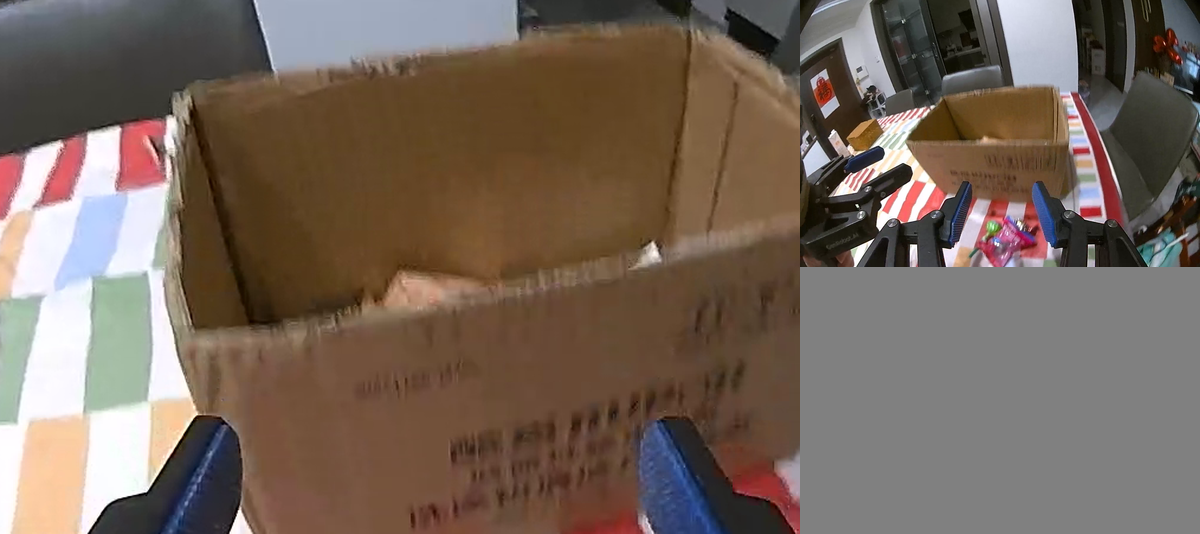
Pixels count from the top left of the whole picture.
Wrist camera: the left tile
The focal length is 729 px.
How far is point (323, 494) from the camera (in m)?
0.21
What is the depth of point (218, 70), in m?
0.70
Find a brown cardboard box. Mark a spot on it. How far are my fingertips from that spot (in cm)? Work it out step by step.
Where the fingertips would meet: pixel (437, 430), depth ≈ 13.1 cm
Brown cardboard box: pixel (519, 333), depth ≈ 18.5 cm
Ahead = object depth - fingertip depth = 18.5 - 13.1 = 5.4 cm
Right of the fingertips ≈ 2.1 cm
Down from the fingertips ≈ -1.1 cm
Total distance = √(ahead² + right² + down²) = √(5.4² + 2.1² + (-1.1)²) = 5.9 cm
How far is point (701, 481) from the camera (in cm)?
9.5
